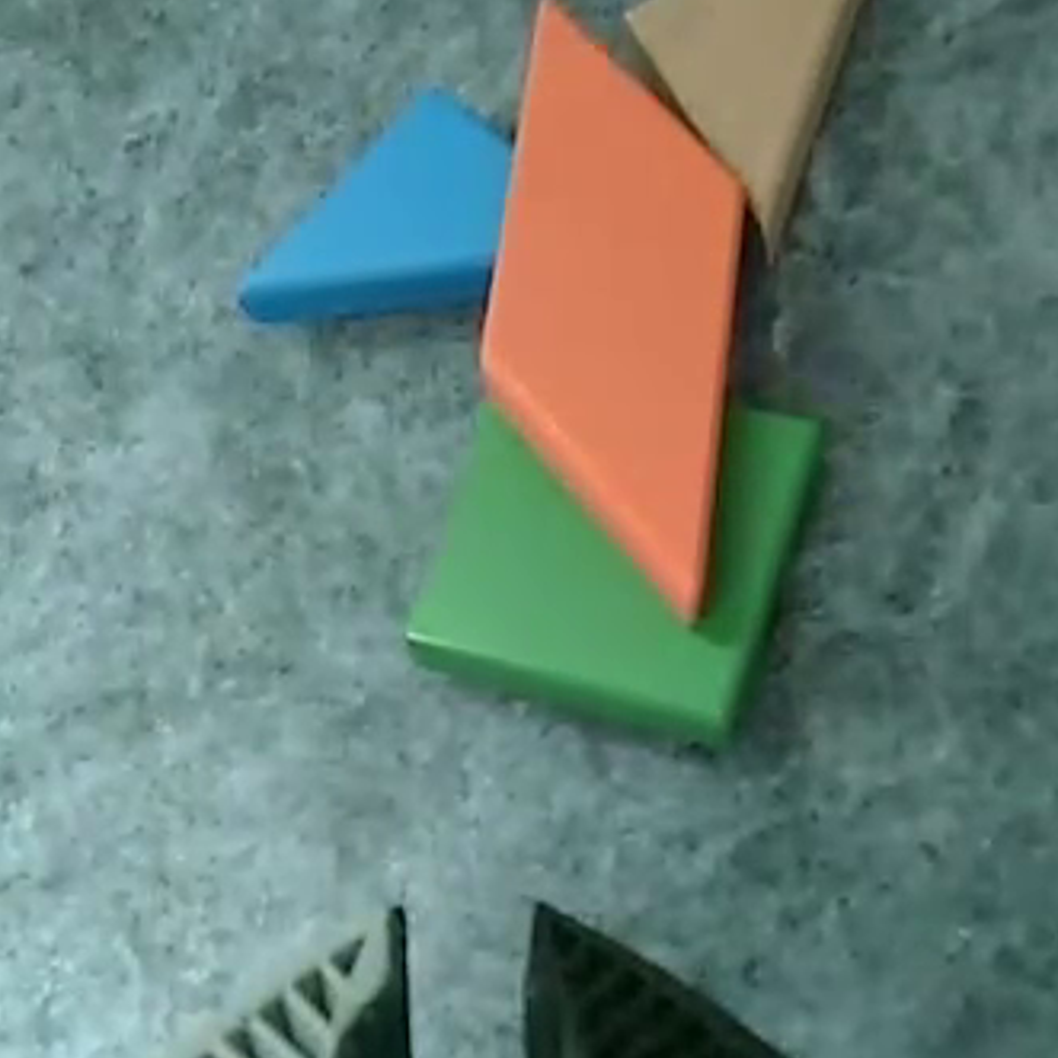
### Camera's view: is rightward or leftward the way to push the light blue triangle near (x=381, y=231) so it ends up touching the orange parallelogram?
rightward

### Treated as a south-up map, would the orange parallelogram lie to the north of the tan triangle near (x=765, y=39)?
yes

### If the light blue triangle near (x=381, y=231) is to end up where the orange parallelogram is now, must it go left or right in the camera view?
right

